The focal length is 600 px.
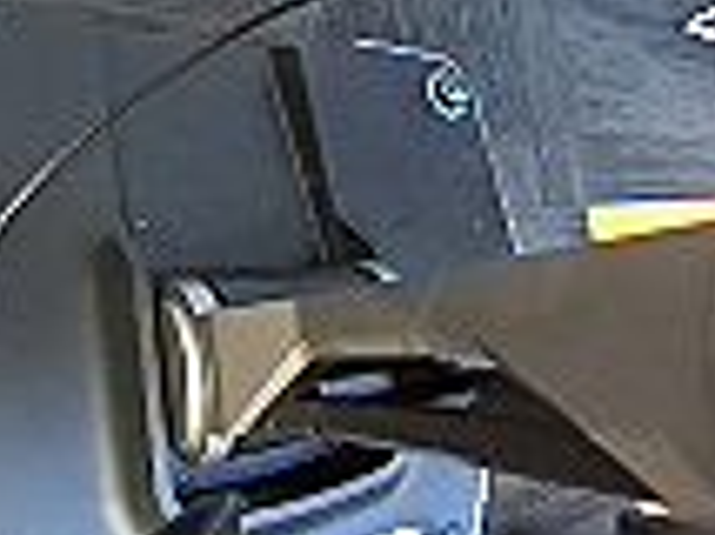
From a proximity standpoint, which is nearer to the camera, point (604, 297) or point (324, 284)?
point (604, 297)

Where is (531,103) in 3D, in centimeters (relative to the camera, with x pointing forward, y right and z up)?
(119.9, 33.6, 31.9)

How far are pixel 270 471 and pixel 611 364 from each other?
38.8cm

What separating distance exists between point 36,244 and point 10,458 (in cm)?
14.3

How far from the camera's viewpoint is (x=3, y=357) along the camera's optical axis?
373 millimetres

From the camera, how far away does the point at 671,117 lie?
146.5cm

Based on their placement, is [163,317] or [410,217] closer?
[163,317]

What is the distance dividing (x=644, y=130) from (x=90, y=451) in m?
1.373

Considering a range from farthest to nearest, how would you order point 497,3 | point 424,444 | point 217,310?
point 497,3, point 217,310, point 424,444

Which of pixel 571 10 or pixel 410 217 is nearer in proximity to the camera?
pixel 410 217

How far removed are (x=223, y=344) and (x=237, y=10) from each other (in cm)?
68.1

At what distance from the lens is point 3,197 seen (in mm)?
399

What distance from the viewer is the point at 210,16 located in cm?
83.9

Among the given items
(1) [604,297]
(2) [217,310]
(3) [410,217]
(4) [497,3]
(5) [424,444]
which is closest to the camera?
(1) [604,297]

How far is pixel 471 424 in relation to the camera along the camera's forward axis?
226 millimetres

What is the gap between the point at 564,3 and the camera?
1.301 meters

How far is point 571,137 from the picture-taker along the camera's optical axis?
49.32 inches

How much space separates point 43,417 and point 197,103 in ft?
1.016

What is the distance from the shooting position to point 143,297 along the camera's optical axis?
1.287 ft

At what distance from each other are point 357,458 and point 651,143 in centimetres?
119.4

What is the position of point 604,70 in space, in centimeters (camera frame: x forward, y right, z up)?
(134.5, 53.3, 42.8)

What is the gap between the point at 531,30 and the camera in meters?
1.229

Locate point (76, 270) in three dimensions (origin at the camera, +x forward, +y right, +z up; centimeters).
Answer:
(41.2, -19.9, -0.2)
